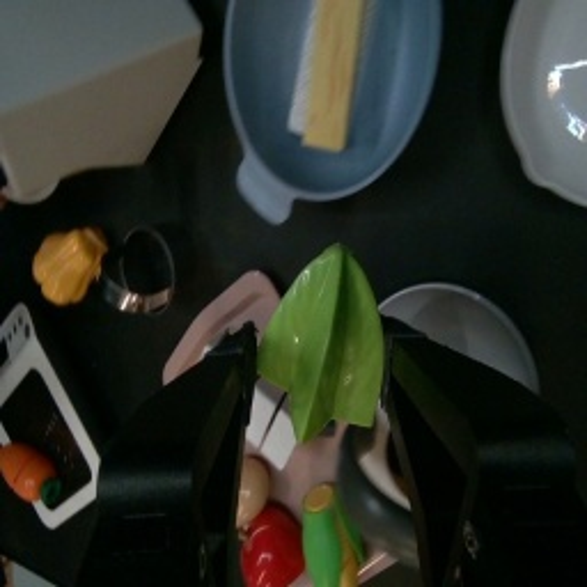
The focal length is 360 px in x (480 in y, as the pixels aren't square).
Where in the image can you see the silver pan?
(471, 333)

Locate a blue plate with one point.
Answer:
(262, 88)

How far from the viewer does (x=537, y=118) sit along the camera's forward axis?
202 mm

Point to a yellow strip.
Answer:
[338,65]
